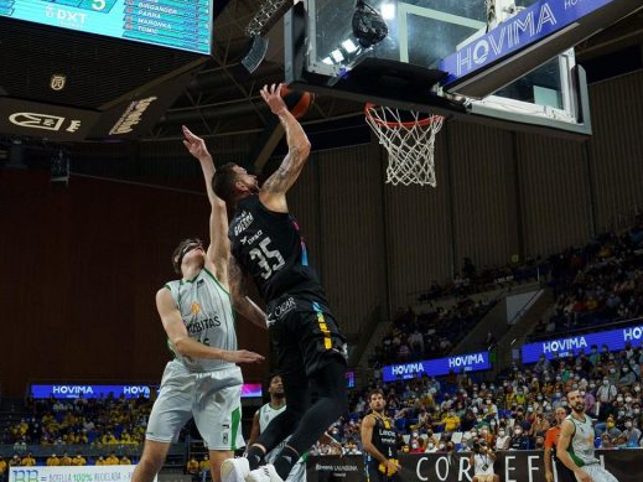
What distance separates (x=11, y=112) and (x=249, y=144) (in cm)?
2336

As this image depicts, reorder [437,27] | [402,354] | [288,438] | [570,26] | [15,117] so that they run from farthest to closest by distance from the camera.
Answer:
[402,354] > [15,117] > [437,27] > [570,26] > [288,438]

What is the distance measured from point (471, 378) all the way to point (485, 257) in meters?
6.17

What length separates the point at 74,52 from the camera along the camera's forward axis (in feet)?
32.7

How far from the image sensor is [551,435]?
1201 centimetres

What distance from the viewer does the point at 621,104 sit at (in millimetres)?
27227

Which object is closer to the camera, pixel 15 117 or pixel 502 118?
pixel 502 118

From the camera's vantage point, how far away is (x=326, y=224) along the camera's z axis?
113ft

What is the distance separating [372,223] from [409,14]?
2564 centimetres

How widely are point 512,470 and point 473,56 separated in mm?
11341

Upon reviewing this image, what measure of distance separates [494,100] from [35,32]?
17.8 ft

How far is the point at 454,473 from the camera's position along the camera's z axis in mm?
17753

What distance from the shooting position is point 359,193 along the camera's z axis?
111 ft

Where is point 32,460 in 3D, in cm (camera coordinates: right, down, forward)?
(-867, 658, 2367)

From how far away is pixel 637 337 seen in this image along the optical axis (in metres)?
20.8

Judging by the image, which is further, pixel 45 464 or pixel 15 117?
pixel 45 464

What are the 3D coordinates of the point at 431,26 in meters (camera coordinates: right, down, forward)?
(1.07, -2.09, 8.09)

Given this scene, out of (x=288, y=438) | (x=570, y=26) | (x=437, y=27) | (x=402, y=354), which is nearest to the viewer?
(x=288, y=438)

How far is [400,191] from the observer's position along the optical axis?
33000 mm

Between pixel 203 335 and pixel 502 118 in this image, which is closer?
pixel 203 335

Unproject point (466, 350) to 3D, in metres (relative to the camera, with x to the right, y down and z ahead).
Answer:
(4.68, 3.55, 26.49)

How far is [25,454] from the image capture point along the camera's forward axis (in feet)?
78.1

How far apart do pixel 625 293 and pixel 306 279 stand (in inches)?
799
